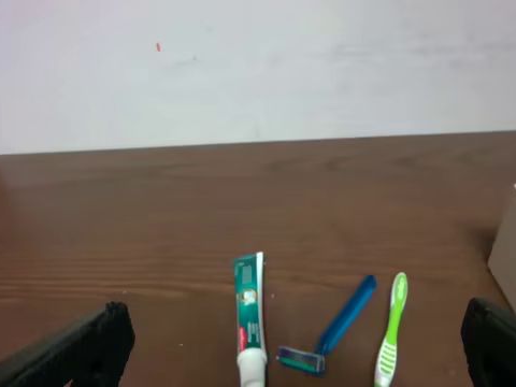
If a robot asked for the rightmost of the toothbrush at (x=385, y=369) and the Pantene tube at (x=248, y=263) picked the toothbrush at (x=385, y=369), did it make a mistake? Answer: no
Is the toothbrush at (x=385, y=369) lost if only the left half of the frame is kept? Answer: yes
